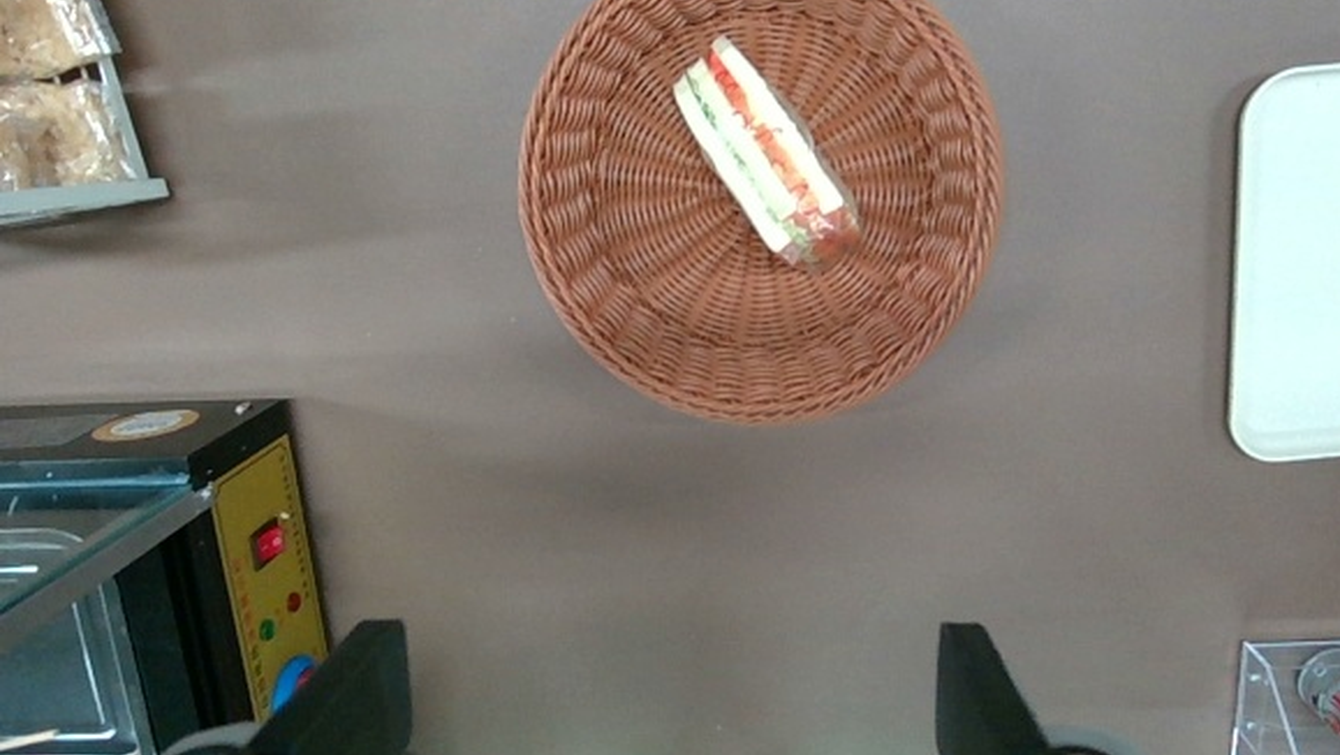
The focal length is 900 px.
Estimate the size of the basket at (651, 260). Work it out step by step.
Actual size: about 29.3 cm
Opposite edges: (589, 351), (933, 7)
Apparent size = sqrt((933 - 589)^2 + (351 - 7)^2) = 486 px
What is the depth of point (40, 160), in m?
0.574
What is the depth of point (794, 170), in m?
0.489
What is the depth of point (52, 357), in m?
0.649
